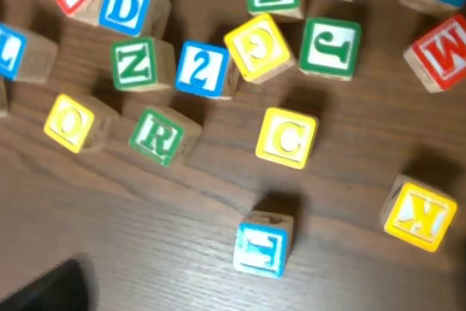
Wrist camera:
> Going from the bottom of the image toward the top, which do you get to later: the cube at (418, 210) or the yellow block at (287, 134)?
The yellow block.
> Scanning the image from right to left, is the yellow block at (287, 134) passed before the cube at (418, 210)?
No.
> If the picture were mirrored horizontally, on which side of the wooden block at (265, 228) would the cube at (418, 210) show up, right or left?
Left.
